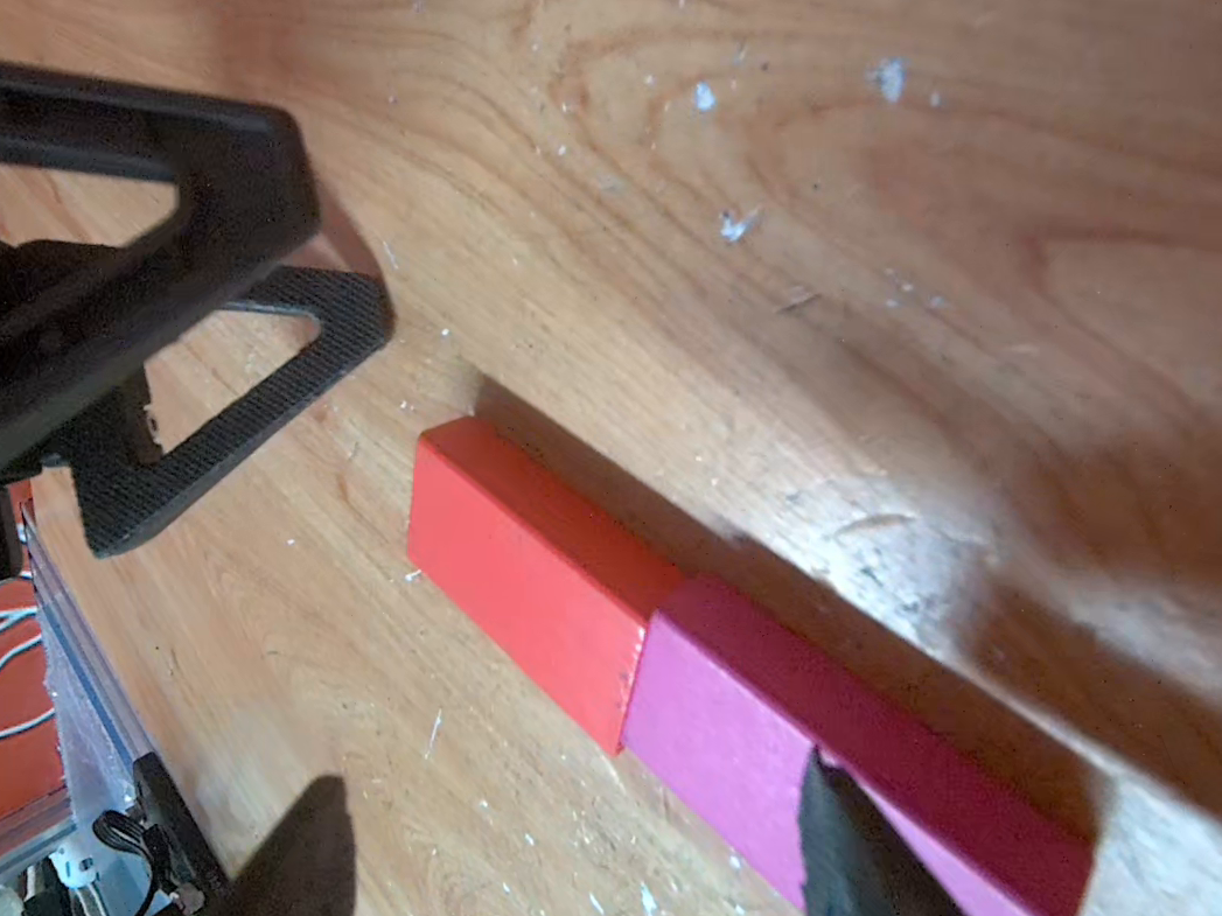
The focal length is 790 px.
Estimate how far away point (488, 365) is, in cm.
16.6
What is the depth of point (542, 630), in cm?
14.4
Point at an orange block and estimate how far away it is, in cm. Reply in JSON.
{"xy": [558, 581], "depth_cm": 13.8}
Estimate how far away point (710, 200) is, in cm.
12.1
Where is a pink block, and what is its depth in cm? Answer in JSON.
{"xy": [737, 693], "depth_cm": 11.5}
